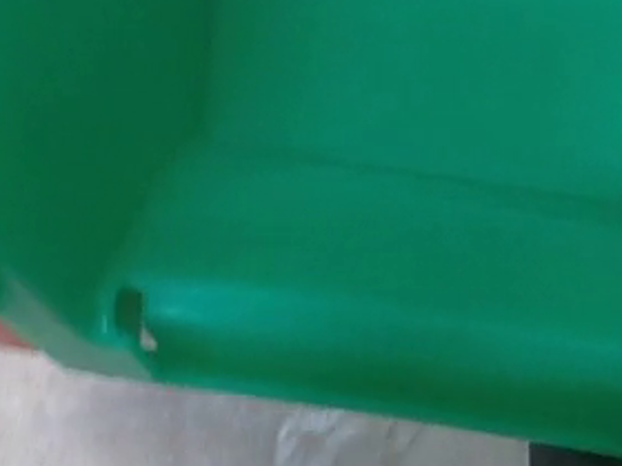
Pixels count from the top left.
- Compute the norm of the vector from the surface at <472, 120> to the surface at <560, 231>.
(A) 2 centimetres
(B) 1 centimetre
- A
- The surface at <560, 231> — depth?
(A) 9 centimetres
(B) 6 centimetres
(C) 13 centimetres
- C
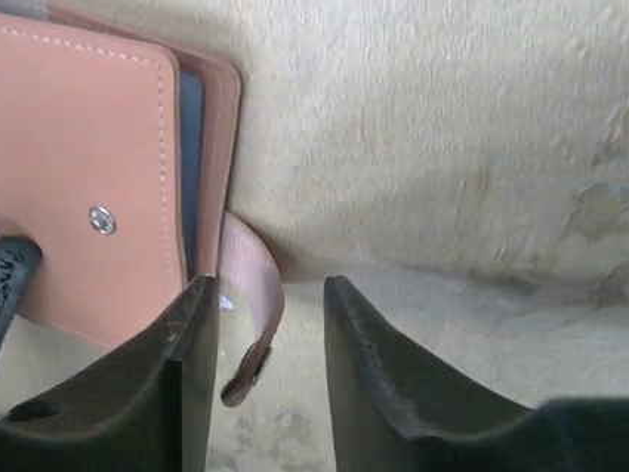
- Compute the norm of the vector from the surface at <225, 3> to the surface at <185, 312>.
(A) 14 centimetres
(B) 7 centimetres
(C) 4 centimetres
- B
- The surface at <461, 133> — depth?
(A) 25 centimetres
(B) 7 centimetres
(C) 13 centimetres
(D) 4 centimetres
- C
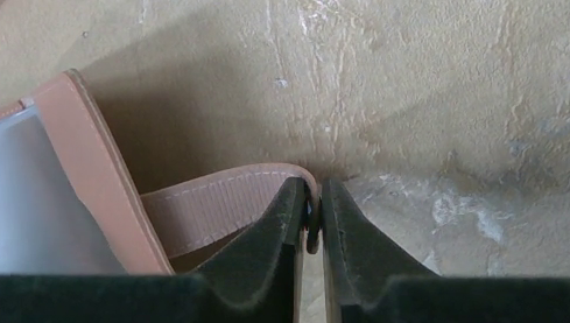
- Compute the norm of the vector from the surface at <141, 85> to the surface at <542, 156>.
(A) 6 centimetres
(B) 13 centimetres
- B
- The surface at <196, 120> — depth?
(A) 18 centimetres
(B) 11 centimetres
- A
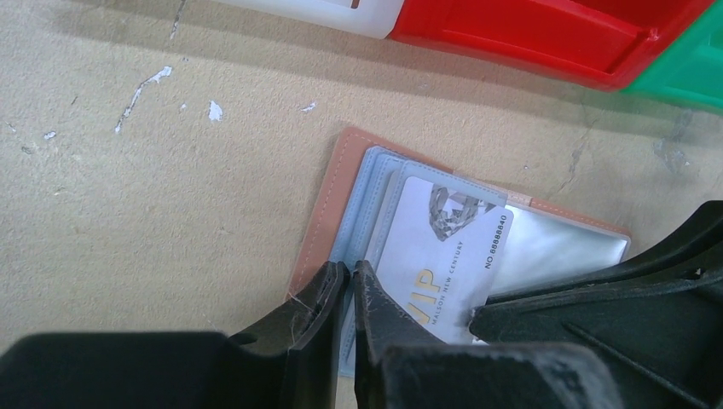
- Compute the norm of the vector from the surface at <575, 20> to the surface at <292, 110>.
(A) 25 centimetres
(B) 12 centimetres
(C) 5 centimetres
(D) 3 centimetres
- B
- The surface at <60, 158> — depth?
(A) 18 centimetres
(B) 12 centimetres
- B
